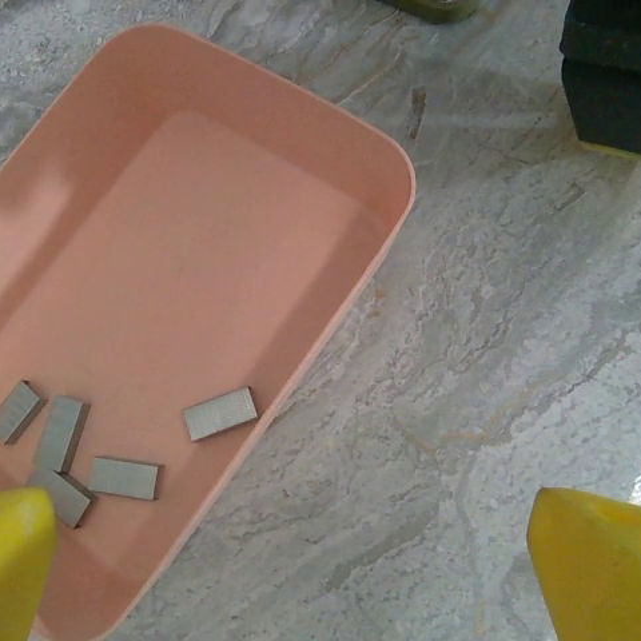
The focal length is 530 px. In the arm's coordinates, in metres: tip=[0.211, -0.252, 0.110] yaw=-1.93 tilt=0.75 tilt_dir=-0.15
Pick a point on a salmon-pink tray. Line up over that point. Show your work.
Salmon-pink tray: at (290, 120)
Spot straight below the gripper: (341, 496)
Gap right in the image ~ -0.011 m
Gap up in the image ~ 0.129 m
Image right, in the arm's axes = (cos(yaw), sin(yaw)) = (cos(-1.93), sin(-1.93)) = (-0.352, -0.936)
Image up, in the arm's axes = (-sin(yaw), cos(yaw)) = (0.936, -0.352)
Move = gap right * image right + gap up * image up = -0.011 * (-0.352, -0.936) + 0.129 * (0.936, -0.352) = (0.125, -0.035) m
Goal = tip + move = (0.211, -0.252) + (0.125, -0.035) = (0.336, -0.287) m
Distance to move = sqrt(0.125**2 + (-0.035)**2) = 0.130 m
Already lined up (within 0.02 m)? 0.130 >= 0.02, so no
